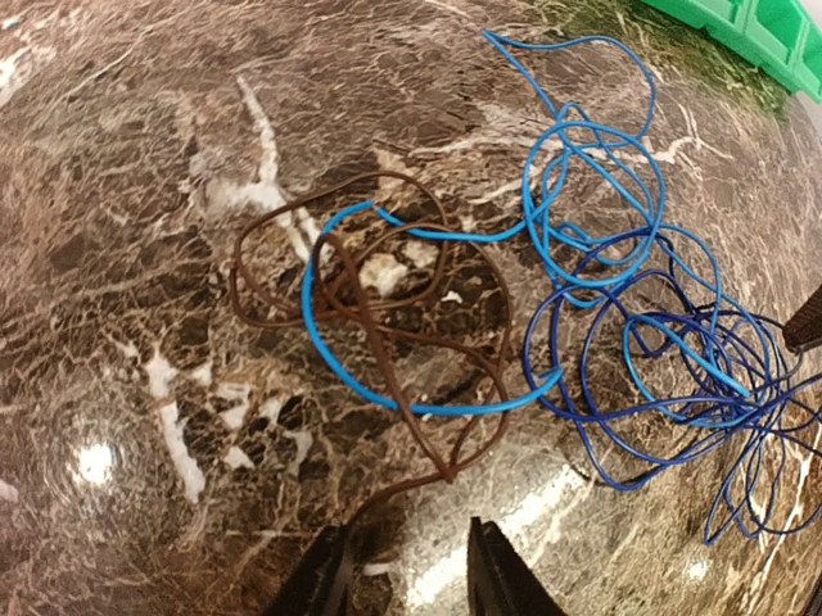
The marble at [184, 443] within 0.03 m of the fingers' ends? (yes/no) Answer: No.
